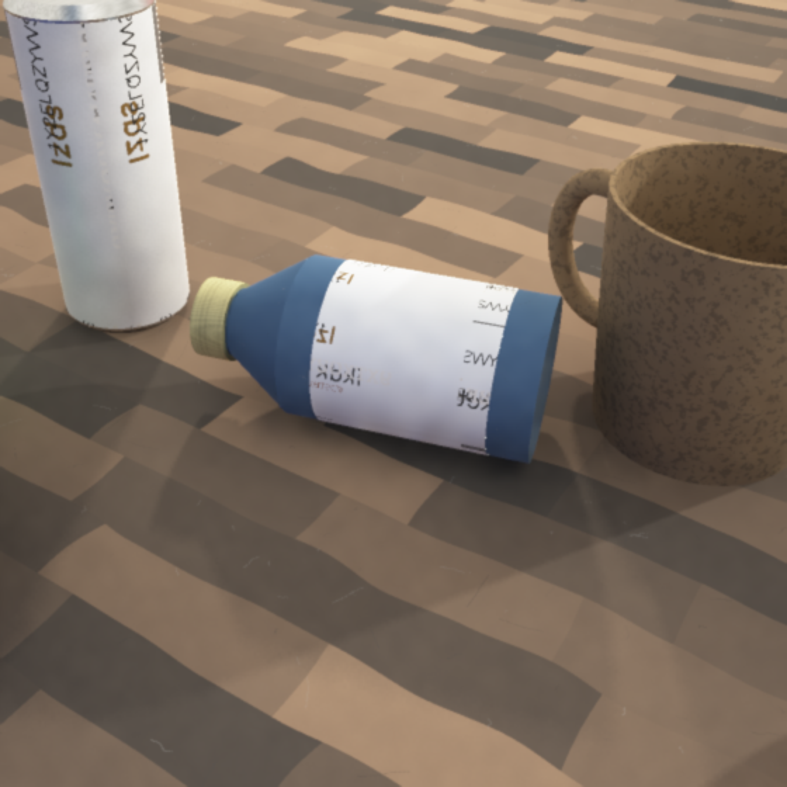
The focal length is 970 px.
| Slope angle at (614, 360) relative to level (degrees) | 85 |
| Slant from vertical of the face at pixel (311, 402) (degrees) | 16 |
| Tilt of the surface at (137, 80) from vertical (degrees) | 0 |
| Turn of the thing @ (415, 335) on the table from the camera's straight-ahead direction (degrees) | 75 |
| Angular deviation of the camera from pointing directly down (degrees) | 53 |
